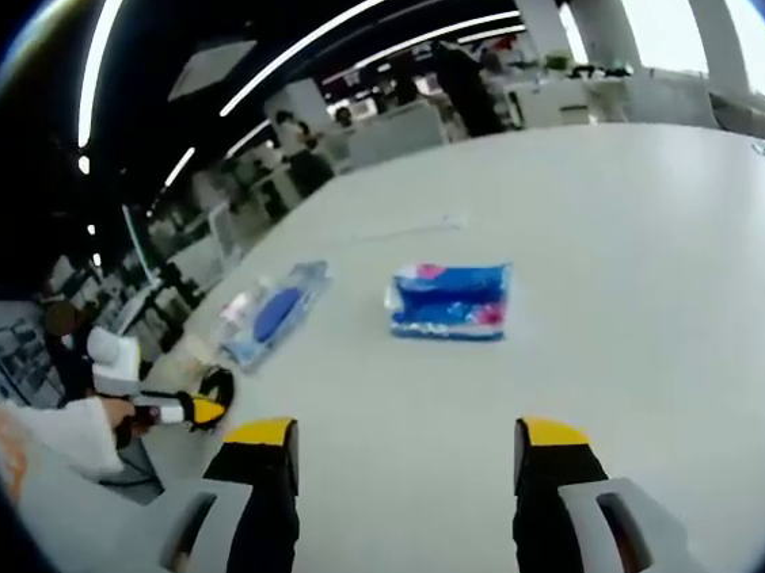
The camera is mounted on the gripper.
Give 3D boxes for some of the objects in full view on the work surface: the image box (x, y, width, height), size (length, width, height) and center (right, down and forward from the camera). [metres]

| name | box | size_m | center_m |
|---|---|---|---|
| blue plastic package | [385, 264, 126, 76] | [0.132, 0.097, 0.033] | [0.071, 0.010, 0.306] |

